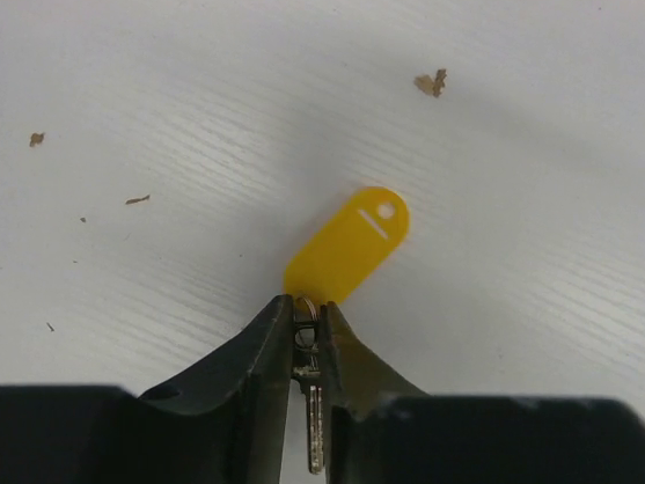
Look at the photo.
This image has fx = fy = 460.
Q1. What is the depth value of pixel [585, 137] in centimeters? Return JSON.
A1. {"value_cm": 14.9}

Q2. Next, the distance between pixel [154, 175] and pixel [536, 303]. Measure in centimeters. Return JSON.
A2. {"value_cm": 13.6}

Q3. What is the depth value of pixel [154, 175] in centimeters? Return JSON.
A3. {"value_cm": 14.5}

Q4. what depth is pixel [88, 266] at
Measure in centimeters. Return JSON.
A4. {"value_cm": 15.0}

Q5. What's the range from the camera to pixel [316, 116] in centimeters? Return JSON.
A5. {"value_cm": 14.4}

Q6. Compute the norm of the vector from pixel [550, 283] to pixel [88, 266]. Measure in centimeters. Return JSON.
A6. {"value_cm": 15.7}

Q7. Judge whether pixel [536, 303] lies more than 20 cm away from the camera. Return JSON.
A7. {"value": false}

